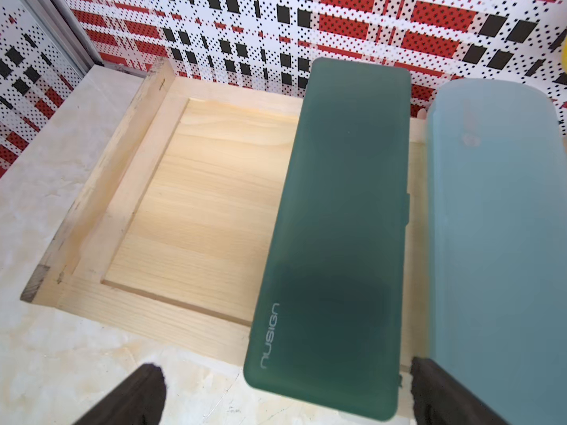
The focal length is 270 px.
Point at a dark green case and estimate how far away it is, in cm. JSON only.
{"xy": [326, 326], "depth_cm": 13.0}
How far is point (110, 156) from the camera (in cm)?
19.7
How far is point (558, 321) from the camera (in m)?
0.134
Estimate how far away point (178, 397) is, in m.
0.330
